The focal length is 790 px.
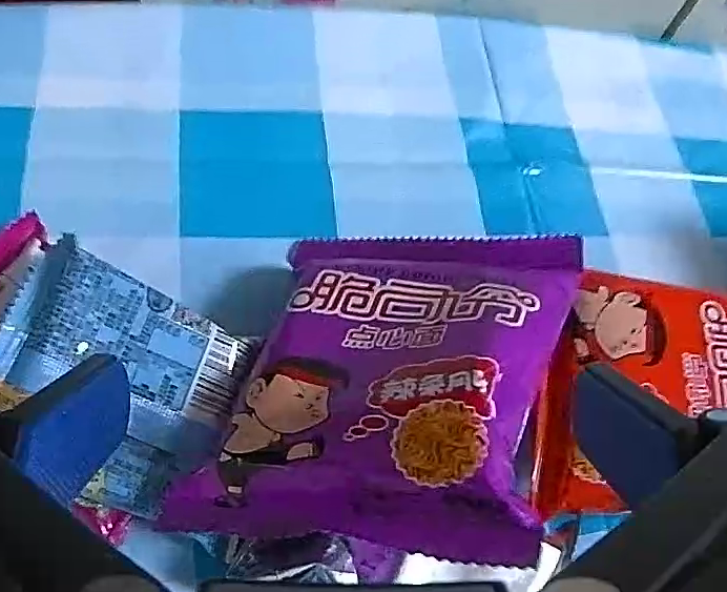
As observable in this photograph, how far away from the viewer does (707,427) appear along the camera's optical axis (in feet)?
0.329

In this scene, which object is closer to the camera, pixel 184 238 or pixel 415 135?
pixel 184 238

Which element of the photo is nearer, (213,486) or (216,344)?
(213,486)

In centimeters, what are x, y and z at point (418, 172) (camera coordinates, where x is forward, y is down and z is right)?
(28.4, -4.5, 2.0)

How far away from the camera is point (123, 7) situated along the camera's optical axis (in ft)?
0.933

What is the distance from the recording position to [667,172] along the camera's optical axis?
319 mm

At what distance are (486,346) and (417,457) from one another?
3.7 cm

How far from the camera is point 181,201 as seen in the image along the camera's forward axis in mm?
256

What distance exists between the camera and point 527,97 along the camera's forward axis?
1.035 ft

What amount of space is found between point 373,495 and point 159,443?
6.2 cm

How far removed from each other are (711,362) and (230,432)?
0.156 m

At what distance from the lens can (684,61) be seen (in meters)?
0.360

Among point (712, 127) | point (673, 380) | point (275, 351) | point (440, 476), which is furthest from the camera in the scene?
point (712, 127)

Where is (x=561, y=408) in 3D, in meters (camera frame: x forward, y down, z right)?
(0.230, 0.035, 0.060)

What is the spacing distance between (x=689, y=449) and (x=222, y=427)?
133 mm

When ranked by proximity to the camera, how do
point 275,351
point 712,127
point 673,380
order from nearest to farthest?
1. point 275,351
2. point 673,380
3. point 712,127

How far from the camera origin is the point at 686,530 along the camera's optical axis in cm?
7.5

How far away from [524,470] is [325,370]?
67mm

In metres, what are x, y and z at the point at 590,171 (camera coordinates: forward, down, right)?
(0.307, -0.049, 0.093)

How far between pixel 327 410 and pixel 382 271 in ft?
0.181

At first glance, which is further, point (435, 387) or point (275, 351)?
point (275, 351)

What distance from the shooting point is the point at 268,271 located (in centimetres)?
25.2

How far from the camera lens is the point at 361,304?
0.710 ft
